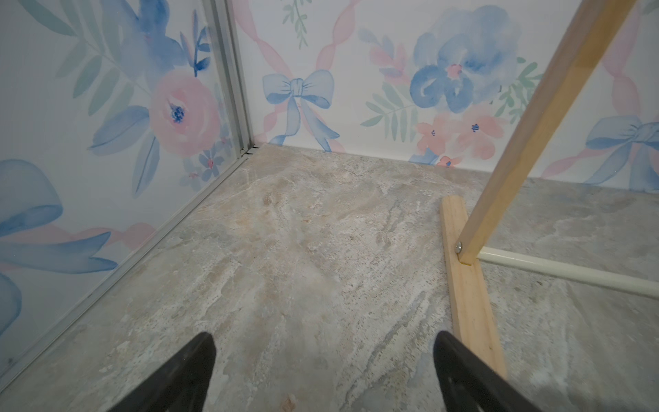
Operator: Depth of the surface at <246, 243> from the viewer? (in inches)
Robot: 11.0 inches
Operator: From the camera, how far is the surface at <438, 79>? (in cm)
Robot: 37.9 centimetres
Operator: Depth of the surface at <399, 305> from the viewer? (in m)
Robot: 0.218 metres
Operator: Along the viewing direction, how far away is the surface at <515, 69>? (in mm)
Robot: 350 millimetres
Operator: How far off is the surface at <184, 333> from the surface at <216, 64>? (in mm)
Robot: 419 millimetres
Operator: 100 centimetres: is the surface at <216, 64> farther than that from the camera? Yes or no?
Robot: no
